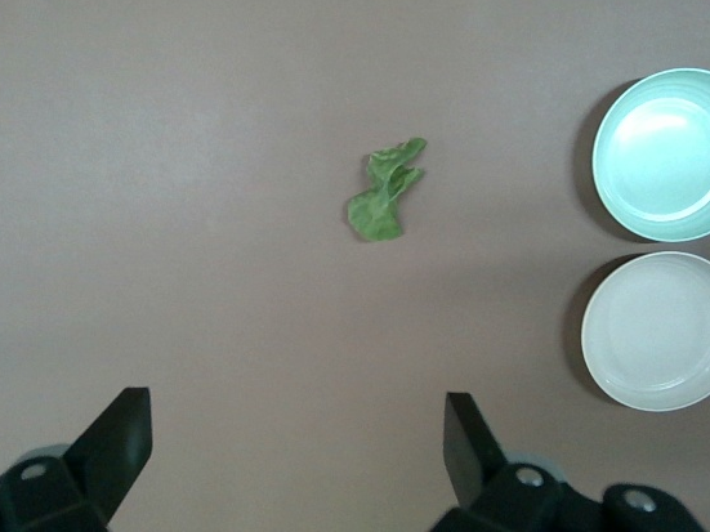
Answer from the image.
Up/down to aim the fingers at the wrinkly green lettuce leaf (camera frame) - up
the wrinkly green lettuce leaf horizontal side vs hand - right
the wrinkly green lettuce leaf approach depth from the fingertips - 42.6 centimeters
